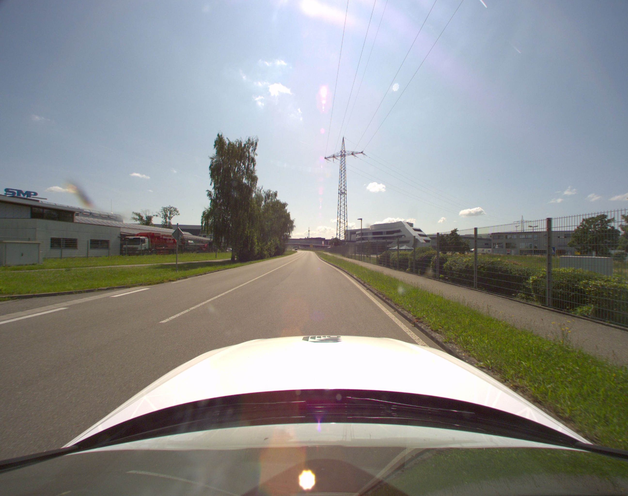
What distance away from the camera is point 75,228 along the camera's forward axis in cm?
2857

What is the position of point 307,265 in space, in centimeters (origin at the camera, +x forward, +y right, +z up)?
(2143, -102, -171)

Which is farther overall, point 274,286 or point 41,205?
point 41,205

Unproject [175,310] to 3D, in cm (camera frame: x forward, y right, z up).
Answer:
(615, -374, -164)

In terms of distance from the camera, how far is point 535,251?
5797mm

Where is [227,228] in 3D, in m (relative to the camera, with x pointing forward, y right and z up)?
(27.95, -10.83, 2.16)

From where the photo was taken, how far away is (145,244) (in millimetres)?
35091

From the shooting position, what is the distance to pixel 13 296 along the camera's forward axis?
7.24 m

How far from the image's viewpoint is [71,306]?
6.73m

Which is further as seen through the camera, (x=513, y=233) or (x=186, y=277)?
(x=186, y=277)

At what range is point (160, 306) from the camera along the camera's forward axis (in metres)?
6.55

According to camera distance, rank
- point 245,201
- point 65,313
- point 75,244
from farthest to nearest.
point 75,244 → point 245,201 → point 65,313

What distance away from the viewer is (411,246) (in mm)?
13454

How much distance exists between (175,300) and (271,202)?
109ft

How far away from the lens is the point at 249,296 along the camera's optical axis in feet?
25.6

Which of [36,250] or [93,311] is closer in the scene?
[93,311]

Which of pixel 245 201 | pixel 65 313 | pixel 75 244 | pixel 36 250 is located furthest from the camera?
pixel 75 244

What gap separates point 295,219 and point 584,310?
6670 cm

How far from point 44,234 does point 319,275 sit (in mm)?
32083

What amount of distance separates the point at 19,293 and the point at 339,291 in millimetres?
10348

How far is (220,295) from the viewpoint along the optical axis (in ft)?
26.3

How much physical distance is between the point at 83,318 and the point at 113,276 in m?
8.44

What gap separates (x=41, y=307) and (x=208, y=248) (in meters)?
49.4
